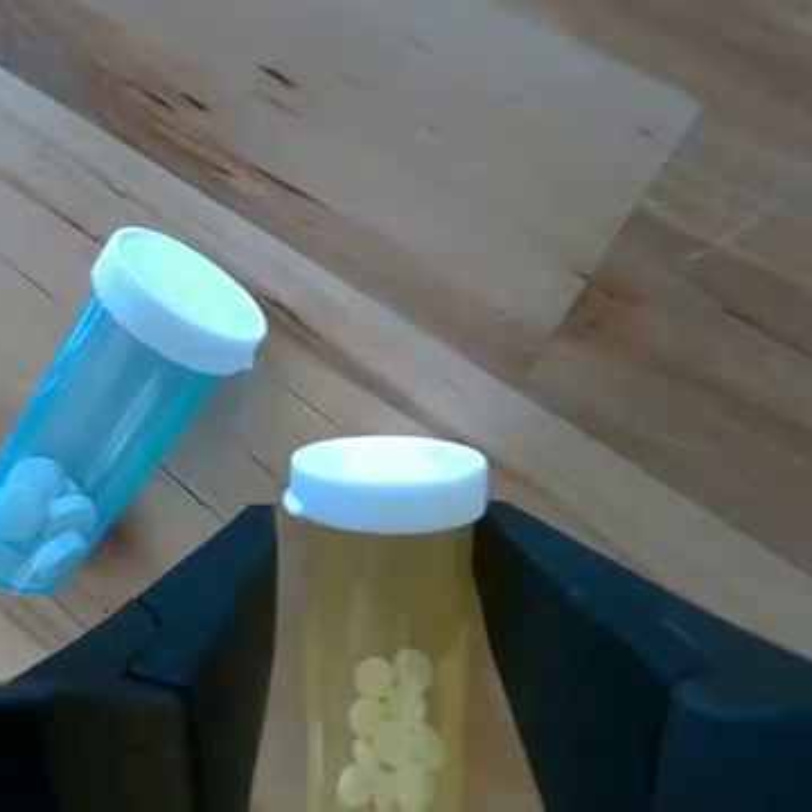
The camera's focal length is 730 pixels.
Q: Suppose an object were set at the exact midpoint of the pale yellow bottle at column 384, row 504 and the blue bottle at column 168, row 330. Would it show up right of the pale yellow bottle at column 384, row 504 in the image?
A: No.
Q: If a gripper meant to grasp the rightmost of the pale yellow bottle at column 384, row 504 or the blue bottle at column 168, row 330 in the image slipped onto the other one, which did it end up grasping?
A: The blue bottle.
